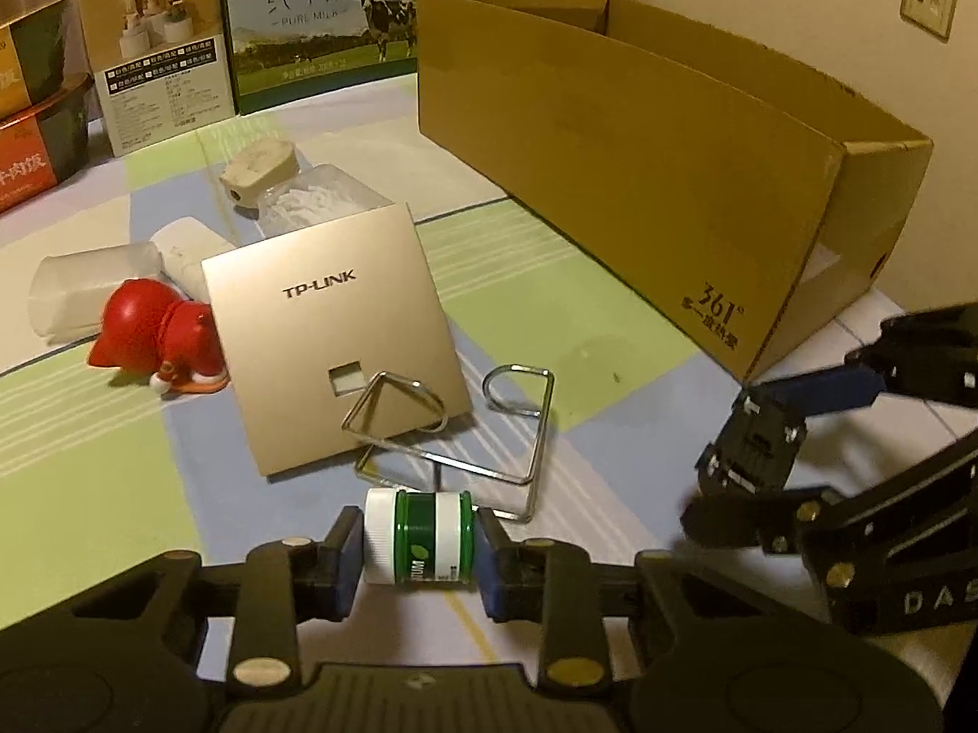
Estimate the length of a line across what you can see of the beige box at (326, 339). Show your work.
Physical size ≈ 8.4 cm
Edge pixels: (229, 368), (440, 306)
Size in pixels = sqrt((440 - 229)^2 + (368 - 306)^2) = 220 px
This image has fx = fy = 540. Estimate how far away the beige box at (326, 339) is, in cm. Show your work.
Distance = focal length * physical size / size in pixels = 540 * 8.4 / 220 = 20.6 cm
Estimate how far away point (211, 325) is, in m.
0.22
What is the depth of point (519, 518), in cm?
18.8
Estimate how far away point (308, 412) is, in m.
0.20
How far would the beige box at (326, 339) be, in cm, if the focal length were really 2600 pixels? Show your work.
Distance = focal length * physical size / size in pixels = 2600 * 8.4 / 220 = 99.3 cm
